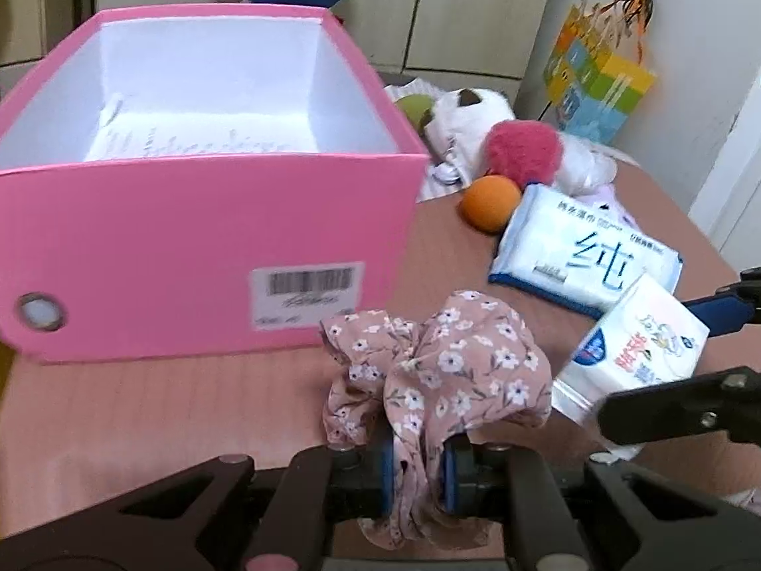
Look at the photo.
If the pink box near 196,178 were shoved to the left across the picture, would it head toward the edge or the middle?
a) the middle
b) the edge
b) the edge
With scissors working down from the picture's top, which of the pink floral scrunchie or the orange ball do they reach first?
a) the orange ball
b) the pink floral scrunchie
a) the orange ball
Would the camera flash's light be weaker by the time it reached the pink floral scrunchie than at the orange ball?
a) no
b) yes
a) no
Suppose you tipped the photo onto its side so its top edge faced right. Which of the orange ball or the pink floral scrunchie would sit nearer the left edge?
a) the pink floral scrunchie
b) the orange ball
a) the pink floral scrunchie
